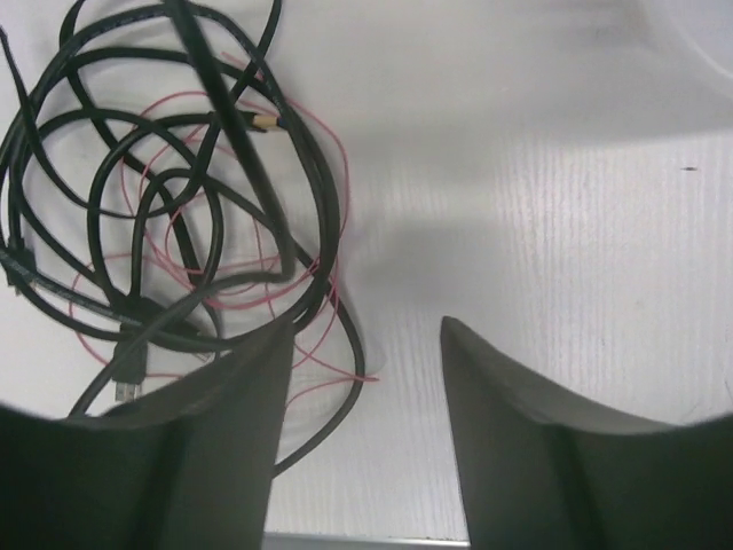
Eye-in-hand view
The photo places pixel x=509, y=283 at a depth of 216 millimetres.
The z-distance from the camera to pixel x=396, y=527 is 244 millimetres.
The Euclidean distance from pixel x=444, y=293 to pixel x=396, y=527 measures 136 millimetres.
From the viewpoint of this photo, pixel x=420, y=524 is 241 millimetres away.
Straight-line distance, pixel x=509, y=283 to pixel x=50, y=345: 271 millimetres.
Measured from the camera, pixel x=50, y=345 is 267 millimetres away.
